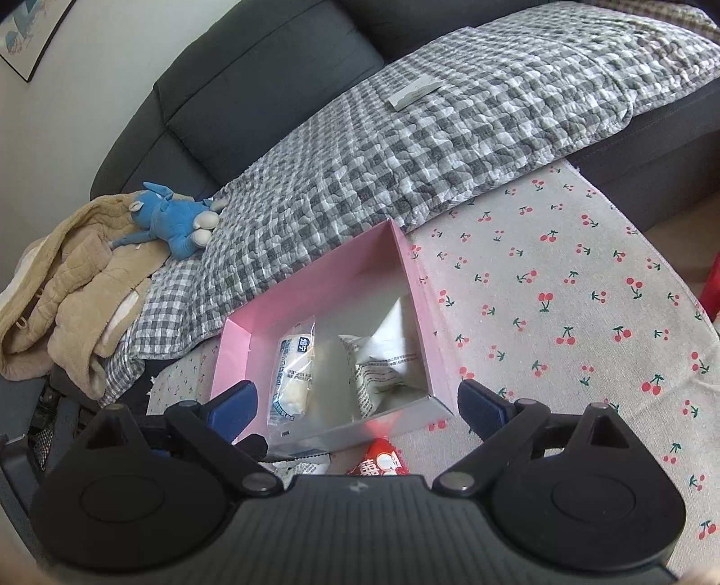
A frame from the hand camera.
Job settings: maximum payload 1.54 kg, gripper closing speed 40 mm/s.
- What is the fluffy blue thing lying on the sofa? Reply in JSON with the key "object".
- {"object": "stuffed toy"}
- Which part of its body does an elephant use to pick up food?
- Its trunk
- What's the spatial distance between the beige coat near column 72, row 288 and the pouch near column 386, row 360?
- 38.7 inches
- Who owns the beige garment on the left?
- I can't tell who owns it from a photo.
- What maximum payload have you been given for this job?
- 1.54 kg
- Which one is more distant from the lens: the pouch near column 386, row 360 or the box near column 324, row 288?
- The box is further.
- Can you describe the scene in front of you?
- I see an open pink box holding two packets, standing on a pale cloth printed with red cherries, with a red-wrapped item just in front of it. Behind it is a dark sofa with a black-and-white checked cover, where a blue stuffed toy lies beside a beige garment. My two dark gripper fingers with blue pads are in the foreground.
